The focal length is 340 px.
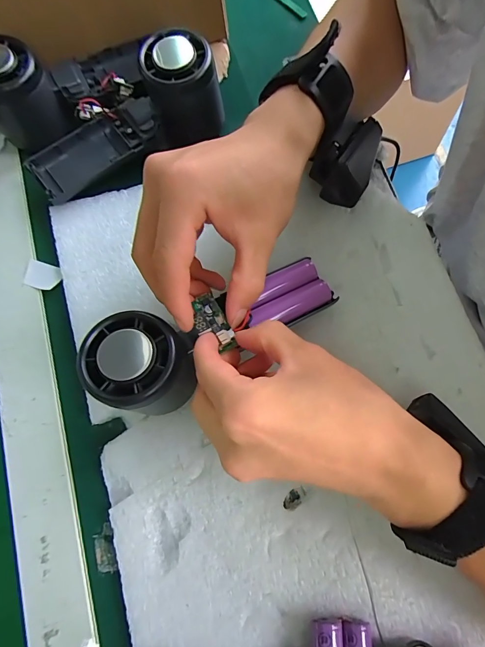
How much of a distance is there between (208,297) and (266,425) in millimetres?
105

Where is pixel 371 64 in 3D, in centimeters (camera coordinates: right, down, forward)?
(10.3, -19.9, 27.0)

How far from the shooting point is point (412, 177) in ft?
3.812

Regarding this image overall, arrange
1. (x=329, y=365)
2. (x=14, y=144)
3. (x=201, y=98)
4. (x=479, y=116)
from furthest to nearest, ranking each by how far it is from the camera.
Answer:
1. (x=14, y=144)
2. (x=201, y=98)
3. (x=479, y=116)
4. (x=329, y=365)

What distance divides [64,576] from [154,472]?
0.085 m

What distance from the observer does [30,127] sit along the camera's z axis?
0.310m

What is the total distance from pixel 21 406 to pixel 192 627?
188 millimetres

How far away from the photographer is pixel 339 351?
236 millimetres

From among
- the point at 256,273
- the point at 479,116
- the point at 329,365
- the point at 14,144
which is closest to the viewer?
the point at 329,365

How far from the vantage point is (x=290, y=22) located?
354mm

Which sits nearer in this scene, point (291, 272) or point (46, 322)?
point (291, 272)

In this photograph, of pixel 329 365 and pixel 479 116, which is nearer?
pixel 329 365

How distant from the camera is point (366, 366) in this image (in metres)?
0.231

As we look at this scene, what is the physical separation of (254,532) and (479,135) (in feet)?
1.063

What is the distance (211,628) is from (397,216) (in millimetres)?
318

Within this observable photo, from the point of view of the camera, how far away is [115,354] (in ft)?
0.646

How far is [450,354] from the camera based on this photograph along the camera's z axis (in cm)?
22.6

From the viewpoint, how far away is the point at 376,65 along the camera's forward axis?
0.272 meters

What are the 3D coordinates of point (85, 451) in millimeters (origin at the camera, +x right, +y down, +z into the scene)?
(-106, 92, 246)

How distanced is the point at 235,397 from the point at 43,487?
0.596 feet

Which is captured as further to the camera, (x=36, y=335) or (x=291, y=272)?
(x=36, y=335)

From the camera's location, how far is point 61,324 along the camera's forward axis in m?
0.277

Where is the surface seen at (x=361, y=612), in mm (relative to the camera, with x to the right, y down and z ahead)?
(74, 179, 183)
